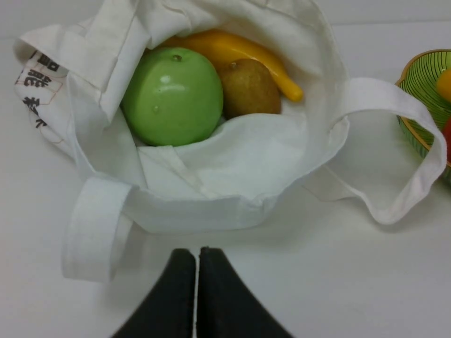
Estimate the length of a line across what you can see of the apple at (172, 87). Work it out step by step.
Physical size ≈ 7.4 cm
Edge pixels: (172, 48), (172, 145)
Apparent size = 145 - 48 = 97 px
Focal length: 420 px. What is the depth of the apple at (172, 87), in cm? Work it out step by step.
Distance = focal length * physical size / apparent size = 420 * 7.4 / 97 = 32.0 cm
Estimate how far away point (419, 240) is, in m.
0.293
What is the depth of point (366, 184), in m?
0.331
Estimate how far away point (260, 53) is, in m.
0.357
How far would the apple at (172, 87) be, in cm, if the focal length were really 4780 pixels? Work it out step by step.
Distance = focal length * physical size / apparent size = 4780 * 7.4 / 97 = 364.7 cm
